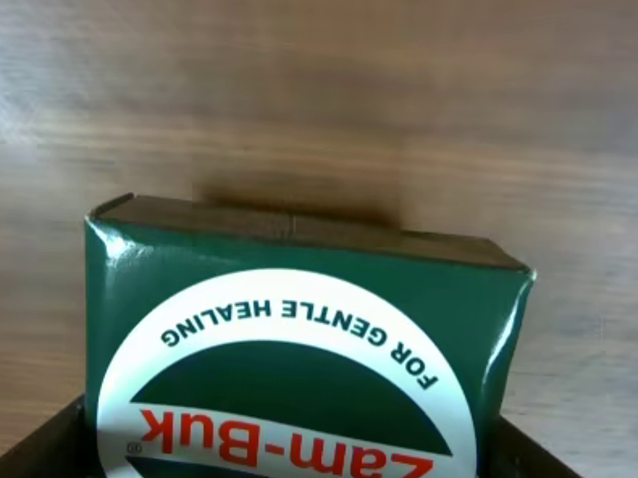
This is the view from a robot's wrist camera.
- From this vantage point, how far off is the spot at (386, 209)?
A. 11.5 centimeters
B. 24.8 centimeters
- A. 11.5 centimeters
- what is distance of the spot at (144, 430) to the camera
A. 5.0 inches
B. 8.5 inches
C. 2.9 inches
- C. 2.9 inches
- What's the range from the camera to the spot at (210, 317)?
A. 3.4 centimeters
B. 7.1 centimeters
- B. 7.1 centimeters
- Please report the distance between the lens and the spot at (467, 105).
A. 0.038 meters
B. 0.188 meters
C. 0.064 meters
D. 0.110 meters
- D. 0.110 meters
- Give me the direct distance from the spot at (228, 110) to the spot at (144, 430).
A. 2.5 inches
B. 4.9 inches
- A. 2.5 inches
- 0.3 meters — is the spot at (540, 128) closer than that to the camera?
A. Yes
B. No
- A. Yes
